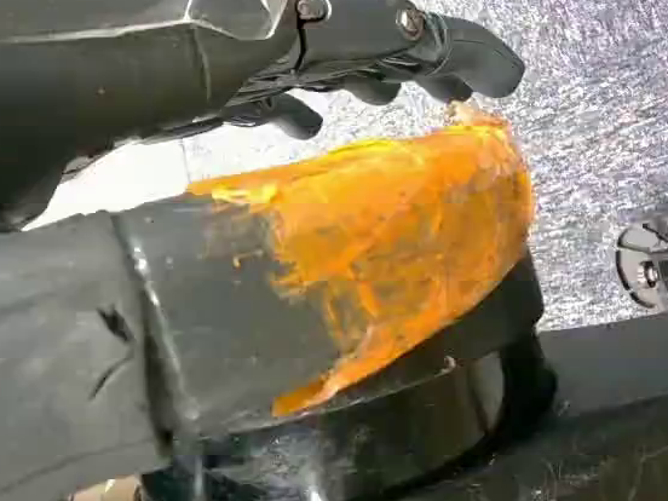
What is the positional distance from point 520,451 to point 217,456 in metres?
0.055

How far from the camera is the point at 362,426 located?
0.293 ft

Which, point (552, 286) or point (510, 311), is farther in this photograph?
point (552, 286)

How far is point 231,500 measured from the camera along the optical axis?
0.093 meters

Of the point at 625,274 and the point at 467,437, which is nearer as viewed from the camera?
the point at 467,437

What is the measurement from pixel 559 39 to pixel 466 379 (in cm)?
63.7

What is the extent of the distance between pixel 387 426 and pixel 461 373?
17 millimetres

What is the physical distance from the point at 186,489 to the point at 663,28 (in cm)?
64.1

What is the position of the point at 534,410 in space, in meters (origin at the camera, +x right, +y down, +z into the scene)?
(0.043, 0.034, 0.108)

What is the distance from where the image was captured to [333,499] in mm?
89

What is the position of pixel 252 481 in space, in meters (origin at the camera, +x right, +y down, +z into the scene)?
(-0.014, 0.040, 0.092)

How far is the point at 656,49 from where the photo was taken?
20.96 inches

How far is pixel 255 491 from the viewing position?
92 mm

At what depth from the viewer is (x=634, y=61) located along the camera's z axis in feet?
1.808

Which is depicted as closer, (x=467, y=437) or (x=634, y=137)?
(x=467, y=437)

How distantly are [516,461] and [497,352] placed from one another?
2.1 cm

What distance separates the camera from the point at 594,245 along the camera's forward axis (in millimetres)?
623

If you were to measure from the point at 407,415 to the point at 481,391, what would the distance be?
17 millimetres

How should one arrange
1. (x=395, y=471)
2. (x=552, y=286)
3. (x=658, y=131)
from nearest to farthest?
(x=395, y=471) → (x=658, y=131) → (x=552, y=286)

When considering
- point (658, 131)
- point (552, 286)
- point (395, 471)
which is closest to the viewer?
point (395, 471)

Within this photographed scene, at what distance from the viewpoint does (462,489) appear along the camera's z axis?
88 millimetres

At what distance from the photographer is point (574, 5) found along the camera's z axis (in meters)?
0.588

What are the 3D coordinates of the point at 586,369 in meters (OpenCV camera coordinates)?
(0.065, 0.031, 0.128)
